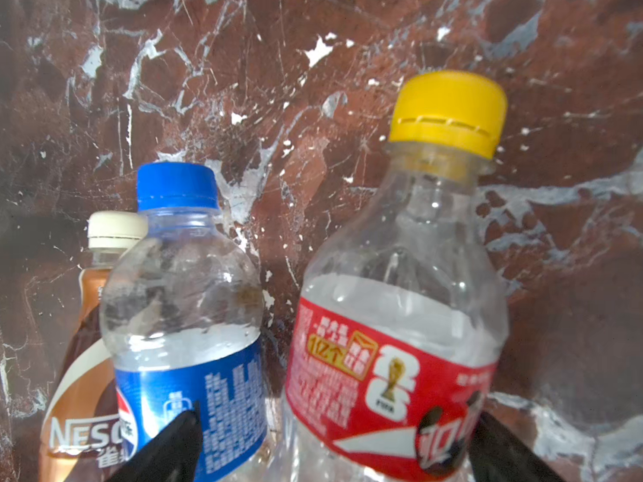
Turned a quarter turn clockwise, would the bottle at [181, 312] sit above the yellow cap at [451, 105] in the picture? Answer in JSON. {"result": "yes"}
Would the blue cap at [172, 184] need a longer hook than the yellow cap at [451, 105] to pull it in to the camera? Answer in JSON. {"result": "yes"}
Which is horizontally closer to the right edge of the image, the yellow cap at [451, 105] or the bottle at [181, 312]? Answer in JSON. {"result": "the yellow cap"}
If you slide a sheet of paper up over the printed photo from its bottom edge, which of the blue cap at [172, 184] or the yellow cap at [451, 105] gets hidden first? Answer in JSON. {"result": "the blue cap"}
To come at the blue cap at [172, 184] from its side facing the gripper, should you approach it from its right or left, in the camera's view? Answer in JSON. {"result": "right"}
